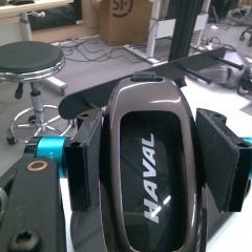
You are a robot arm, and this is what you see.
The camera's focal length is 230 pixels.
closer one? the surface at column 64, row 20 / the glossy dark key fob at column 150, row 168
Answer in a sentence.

Between the surface at column 64, row 20 and the glossy dark key fob at column 150, row 168, the one more in the foreground is the glossy dark key fob at column 150, row 168.

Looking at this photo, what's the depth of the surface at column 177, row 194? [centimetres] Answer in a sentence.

The z-distance from the camera to the surface at column 177, row 194 is 8.8 cm.

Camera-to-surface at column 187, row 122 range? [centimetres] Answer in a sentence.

The surface at column 187, row 122 is at a depth of 9.6 cm.

